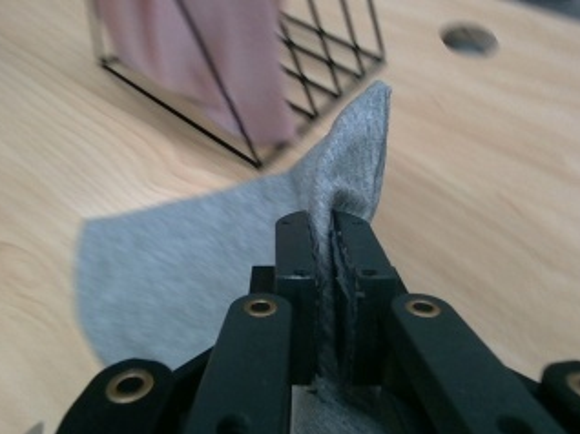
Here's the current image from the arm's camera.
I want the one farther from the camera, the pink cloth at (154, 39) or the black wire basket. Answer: Given the pink cloth at (154, 39) and the black wire basket, the farther one from the lens is the black wire basket.
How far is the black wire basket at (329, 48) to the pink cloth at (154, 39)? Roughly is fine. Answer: Taking depth into account, the black wire basket at (329, 48) and the pink cloth at (154, 39) are 16 centimetres apart.
